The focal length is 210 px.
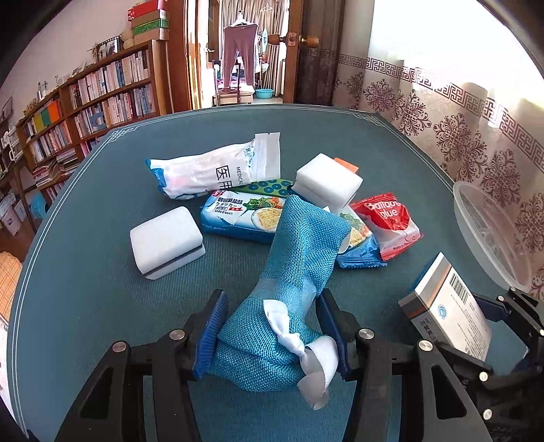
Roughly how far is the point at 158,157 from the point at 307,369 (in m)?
0.341

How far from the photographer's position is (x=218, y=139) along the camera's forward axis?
1.032 ft

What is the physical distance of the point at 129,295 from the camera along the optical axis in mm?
146

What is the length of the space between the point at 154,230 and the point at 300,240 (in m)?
0.125

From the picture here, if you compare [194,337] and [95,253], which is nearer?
[194,337]

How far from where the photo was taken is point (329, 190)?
0.165m

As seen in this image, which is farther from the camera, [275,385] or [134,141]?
[134,141]

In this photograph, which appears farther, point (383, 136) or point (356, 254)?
point (383, 136)

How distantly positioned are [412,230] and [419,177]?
0.620 ft

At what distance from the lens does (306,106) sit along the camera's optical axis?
17.89 inches

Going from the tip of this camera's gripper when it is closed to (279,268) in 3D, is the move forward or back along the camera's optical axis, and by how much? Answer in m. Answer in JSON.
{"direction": "back", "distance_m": 0.029}

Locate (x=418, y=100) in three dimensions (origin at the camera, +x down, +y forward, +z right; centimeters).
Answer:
(-34.6, 34.2, 36.1)

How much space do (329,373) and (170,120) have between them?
0.526 m

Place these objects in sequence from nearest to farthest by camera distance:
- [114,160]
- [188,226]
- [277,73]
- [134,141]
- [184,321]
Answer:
[184,321] < [188,226] < [114,160] < [134,141] < [277,73]

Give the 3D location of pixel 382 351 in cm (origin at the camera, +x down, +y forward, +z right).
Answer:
(4.3, 6.3, 4.1)

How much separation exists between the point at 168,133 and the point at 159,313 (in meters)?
0.352

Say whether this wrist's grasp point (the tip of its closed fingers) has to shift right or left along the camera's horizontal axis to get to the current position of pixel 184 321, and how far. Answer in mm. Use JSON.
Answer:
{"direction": "left", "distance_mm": 67}

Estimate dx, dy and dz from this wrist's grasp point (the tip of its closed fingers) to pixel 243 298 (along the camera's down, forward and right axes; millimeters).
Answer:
(11, 24, -23)

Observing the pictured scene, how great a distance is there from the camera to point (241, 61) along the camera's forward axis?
1.889m

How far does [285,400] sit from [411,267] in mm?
167

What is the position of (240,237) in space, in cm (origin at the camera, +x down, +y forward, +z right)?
(-0.1, 18.5, -3.0)

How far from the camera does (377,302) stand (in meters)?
0.156

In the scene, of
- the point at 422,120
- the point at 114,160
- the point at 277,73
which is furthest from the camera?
the point at 277,73

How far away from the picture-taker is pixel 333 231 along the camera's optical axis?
10.8 cm

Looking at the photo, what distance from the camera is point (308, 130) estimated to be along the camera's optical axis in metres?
0.353

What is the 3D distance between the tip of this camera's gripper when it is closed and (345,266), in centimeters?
7.1

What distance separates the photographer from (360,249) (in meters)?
0.171
